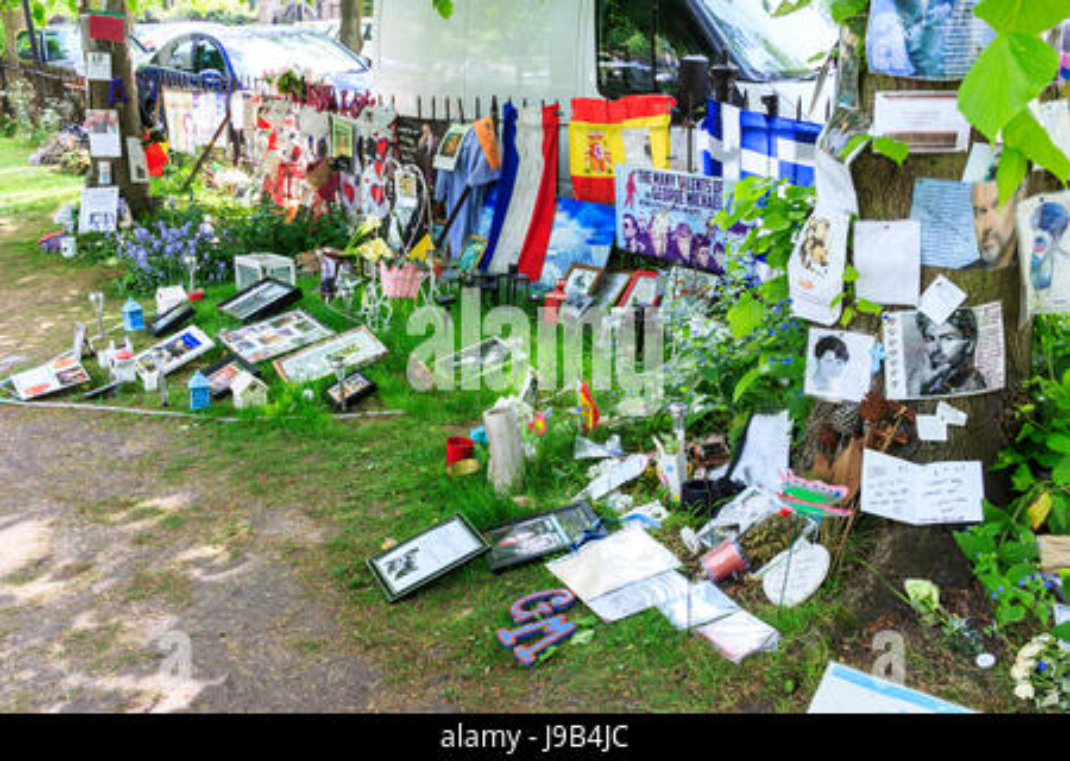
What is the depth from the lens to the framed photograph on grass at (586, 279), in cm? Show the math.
Edge pixels: (565, 279), (600, 279)
Physical size across the view ≈ 26.1 cm
Size in the image = 600 - 565 = 35 px
Focal length ≈ 960 px
Depth = focal length * physical size / size in the image = 960 * 26.1 / 35 = 715.9 cm
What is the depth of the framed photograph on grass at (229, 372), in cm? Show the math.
Edge pixels: (211, 397), (257, 370)
Physical size across the view ≈ 34.2 cm
Size in the image = sqrt((257 - 211)^2 + (397 - 370)^2) = 53 px
Depth = focal length * physical size / size in the image = 960 * 34.2 / 53 = 619.5 cm
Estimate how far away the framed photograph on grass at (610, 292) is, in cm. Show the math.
Edge pixels: (624, 272), (599, 308)
Physical size across the view ≈ 32.3 cm
Size in the image = sqrt((624 - 599)^2 + (308 - 272)^2) = 44 px
Depth = focal length * physical size / size in the image = 960 * 32.3 / 44 = 704.7 cm
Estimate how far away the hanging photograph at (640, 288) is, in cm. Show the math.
Edge pixels: (622, 293), (661, 293)
Physical size across the view ≈ 27.0 cm
Size in the image = 661 - 622 = 39 px
Depth = focal length * physical size / size in the image = 960 * 27.0 / 39 = 664.6 cm
